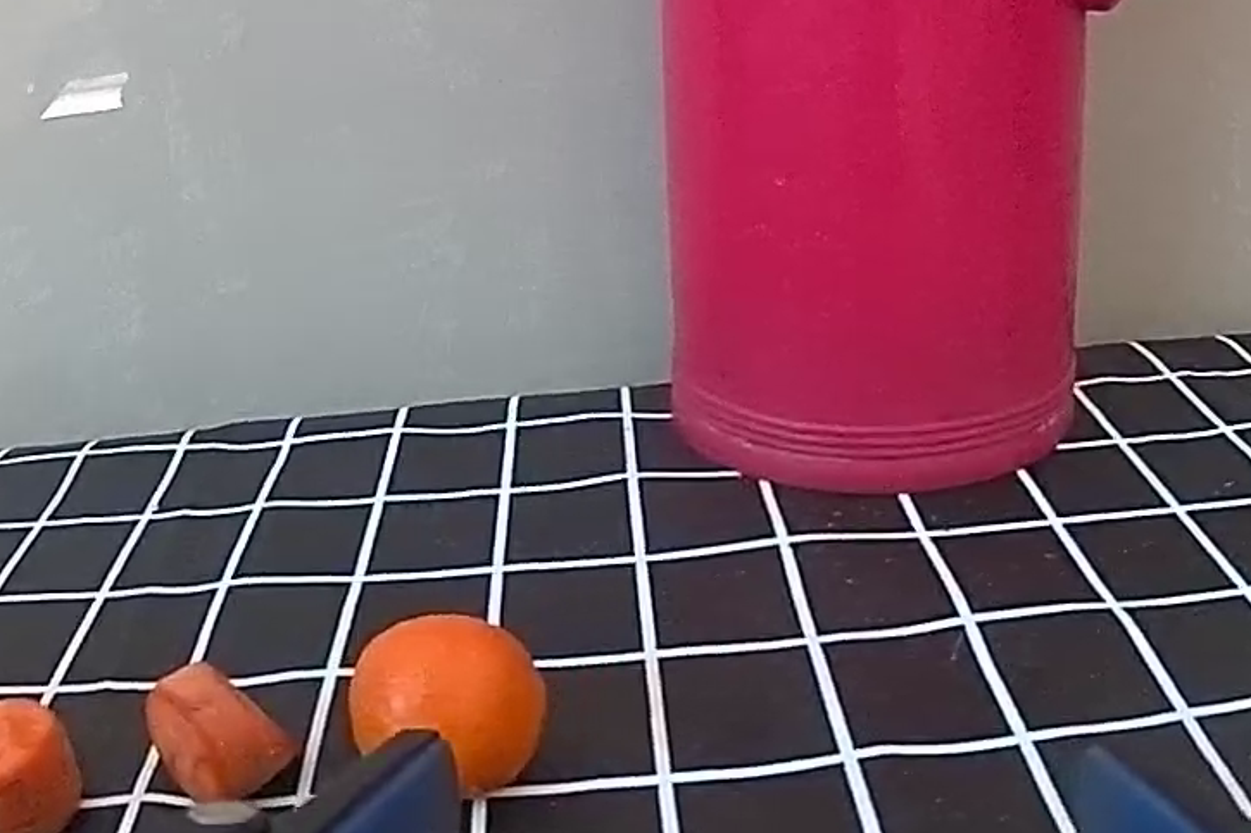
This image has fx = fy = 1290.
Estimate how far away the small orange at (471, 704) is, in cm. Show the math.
Real size ≈ 3.9 cm
Opposite edges: (358, 659), (540, 733)
Apparent size = √((540 - 358)² + (733 - 659)²) = 196 px
Depth = focal length × real size / apparent size = 1290 × 3.9 / 196 = 25.7 cm
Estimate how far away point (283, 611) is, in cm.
32.1
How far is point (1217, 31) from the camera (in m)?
0.46
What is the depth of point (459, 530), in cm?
36.1
